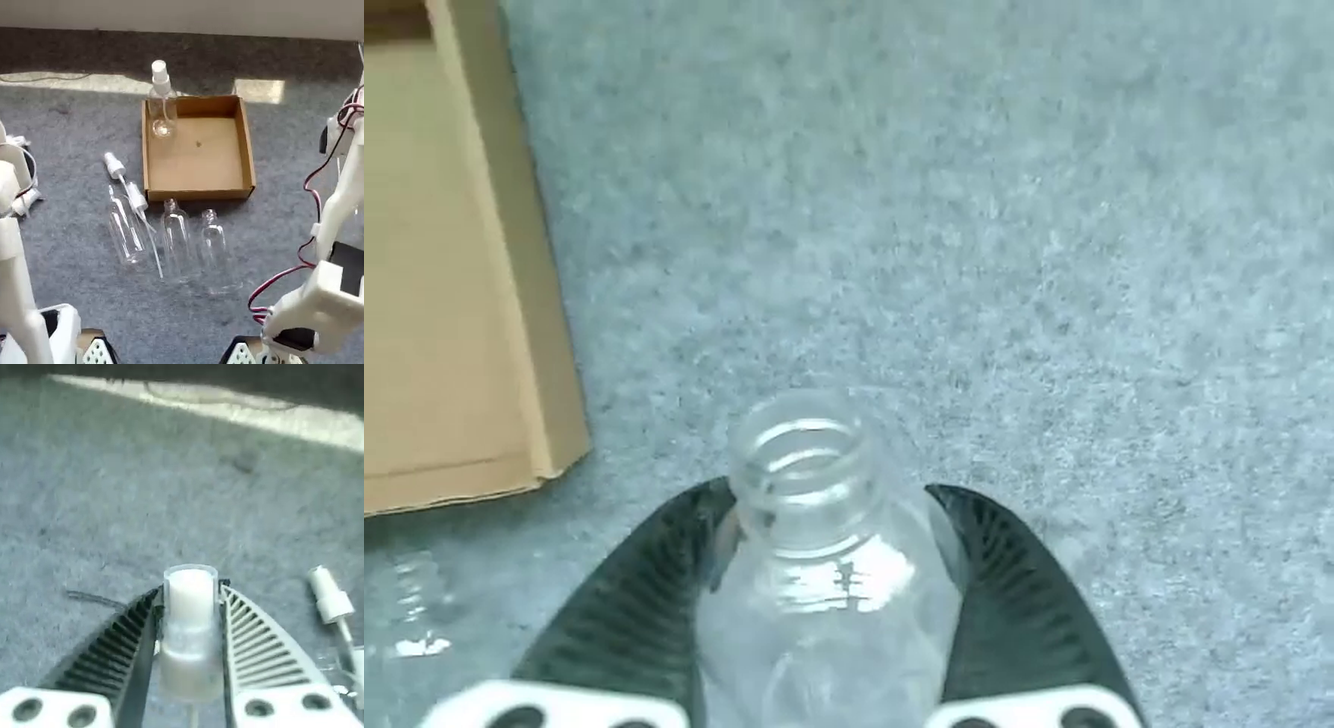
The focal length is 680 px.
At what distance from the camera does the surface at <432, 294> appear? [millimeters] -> about 231 millimetres
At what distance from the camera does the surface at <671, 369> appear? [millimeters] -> about 239 millimetres
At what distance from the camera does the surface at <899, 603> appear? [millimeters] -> about 103 millimetres
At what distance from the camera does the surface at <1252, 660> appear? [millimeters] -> about 266 millimetres
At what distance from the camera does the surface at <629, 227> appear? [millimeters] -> about 233 millimetres
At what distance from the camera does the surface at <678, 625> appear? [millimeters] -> about 89 millimetres
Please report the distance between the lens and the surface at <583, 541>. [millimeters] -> about 245 millimetres
